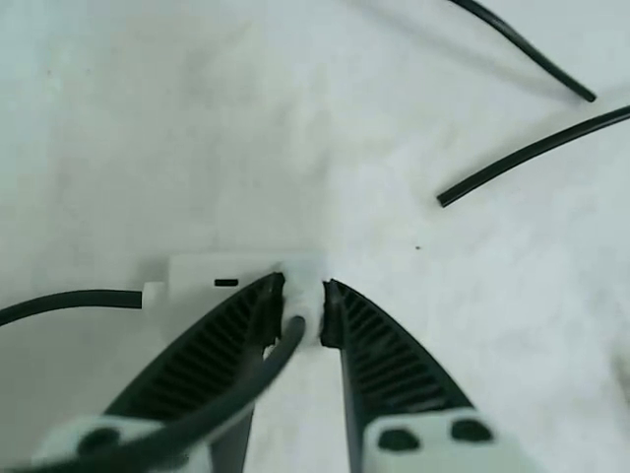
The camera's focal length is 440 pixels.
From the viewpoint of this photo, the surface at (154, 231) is 0.131m away.
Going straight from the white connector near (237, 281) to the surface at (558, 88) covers 0.117m.
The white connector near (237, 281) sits 0.134m from the camera.
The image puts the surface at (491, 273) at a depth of 0.140m.
